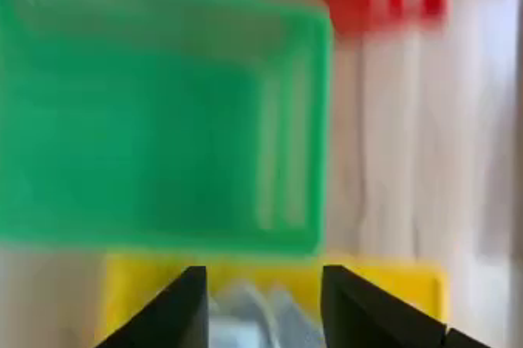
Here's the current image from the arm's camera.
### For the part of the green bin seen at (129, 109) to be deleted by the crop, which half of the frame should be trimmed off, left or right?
left

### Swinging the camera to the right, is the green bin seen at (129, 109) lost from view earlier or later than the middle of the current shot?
earlier

